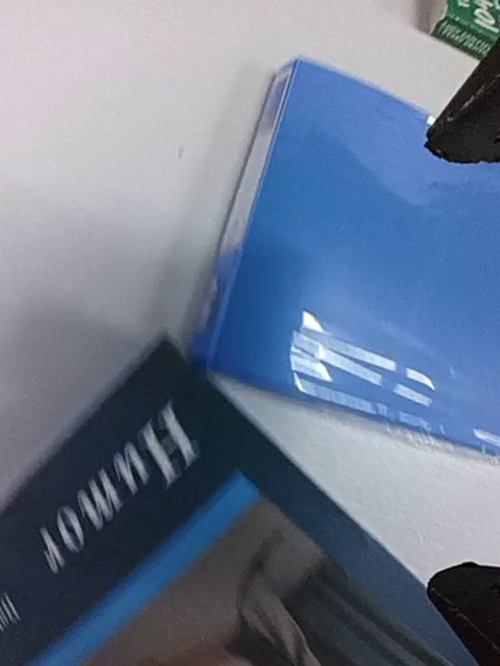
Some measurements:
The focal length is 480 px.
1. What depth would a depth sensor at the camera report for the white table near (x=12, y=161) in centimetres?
approx. 20.1 cm
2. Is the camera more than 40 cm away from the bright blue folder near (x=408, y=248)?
no
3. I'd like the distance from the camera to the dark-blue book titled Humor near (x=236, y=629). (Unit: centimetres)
approx. 15.2 cm
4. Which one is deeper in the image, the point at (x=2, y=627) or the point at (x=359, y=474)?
the point at (x=359, y=474)
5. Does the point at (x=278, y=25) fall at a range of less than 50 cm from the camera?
yes
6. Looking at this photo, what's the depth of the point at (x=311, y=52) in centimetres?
approx. 23.6 cm
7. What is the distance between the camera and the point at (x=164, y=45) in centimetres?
approx. 22.2 cm
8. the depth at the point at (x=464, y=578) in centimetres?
approx. 8.8 cm
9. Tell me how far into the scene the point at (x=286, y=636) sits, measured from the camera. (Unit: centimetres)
approx. 15.4 cm
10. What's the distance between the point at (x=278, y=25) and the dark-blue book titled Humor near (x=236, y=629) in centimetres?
approx. 29.6 cm
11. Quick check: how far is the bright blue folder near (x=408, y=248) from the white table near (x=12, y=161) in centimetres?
approx. 19.2 cm
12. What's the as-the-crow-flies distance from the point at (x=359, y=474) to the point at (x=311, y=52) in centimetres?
approx. 22.1 cm
